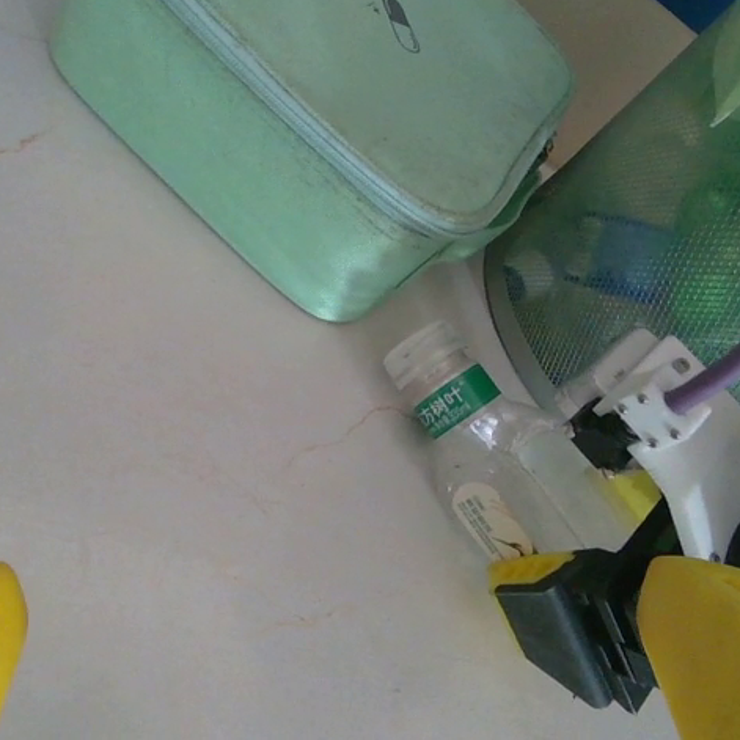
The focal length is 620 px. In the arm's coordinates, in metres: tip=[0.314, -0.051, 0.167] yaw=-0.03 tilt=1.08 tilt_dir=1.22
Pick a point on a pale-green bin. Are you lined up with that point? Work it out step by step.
Pale-green bin: pixel (665, 253)
Where the gripper would land if lowered vertically: (98, 669)
Error right in the image ≈ 0.211 m
Error up in the image ≈ 0.182 m
Image right, in the arm's axes = (cos(yaw), sin(yaw)) = (cos(-0.03), sin(-0.03)) = (1.000, -0.030)
Image up, in the arm's axes = (-sin(yaw), cos(yaw)) = (0.030, 1.000)
Move = error right · image right + error up · image up = 0.211 · (1.000, -0.030) + 0.182 · (0.030, 1.000) = (0.216, 0.176) m
Goal = tip + move = (0.314, -0.051) + (0.216, 0.176) = (0.530, 0.125) m
Length of the move = √(0.216² + 0.176²) = 0.279 m
Lined up (within 0.02 m)? 0.279 ≥ 0.02, so no
